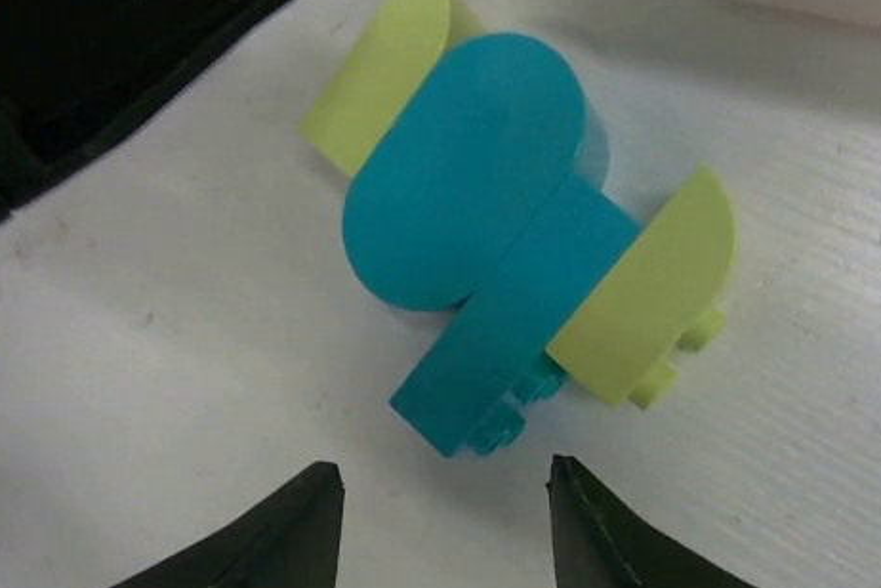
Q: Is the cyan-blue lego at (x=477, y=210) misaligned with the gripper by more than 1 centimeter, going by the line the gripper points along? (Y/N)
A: Y
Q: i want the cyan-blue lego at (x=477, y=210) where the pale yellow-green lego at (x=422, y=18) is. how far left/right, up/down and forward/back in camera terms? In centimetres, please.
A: 1.2 centimeters left, 4.2 centimeters up and 0.2 centimeters forward
